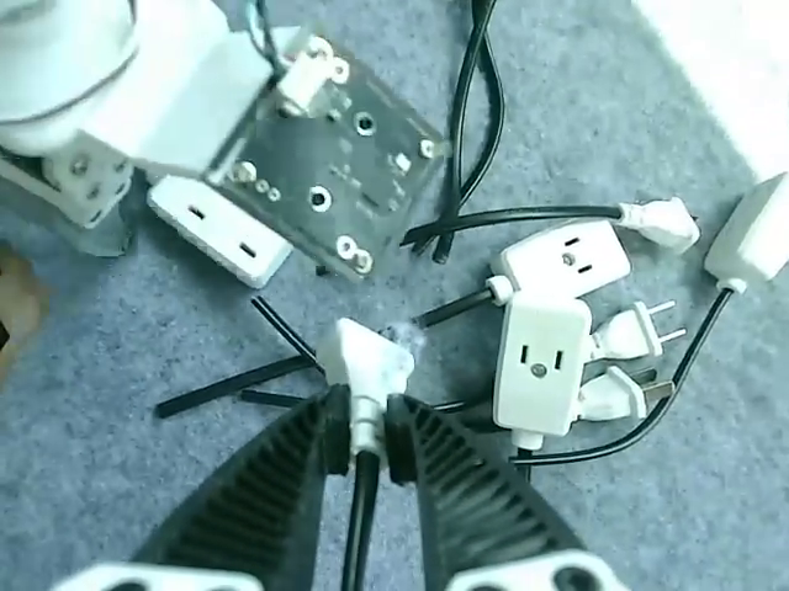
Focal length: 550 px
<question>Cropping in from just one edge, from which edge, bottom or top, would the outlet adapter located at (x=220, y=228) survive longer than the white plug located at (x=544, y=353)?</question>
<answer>bottom</answer>
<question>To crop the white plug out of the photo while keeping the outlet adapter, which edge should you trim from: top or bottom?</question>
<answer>bottom</answer>
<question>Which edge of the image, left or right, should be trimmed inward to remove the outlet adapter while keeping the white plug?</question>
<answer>left</answer>
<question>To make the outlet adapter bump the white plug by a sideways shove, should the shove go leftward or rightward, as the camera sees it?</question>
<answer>rightward</answer>
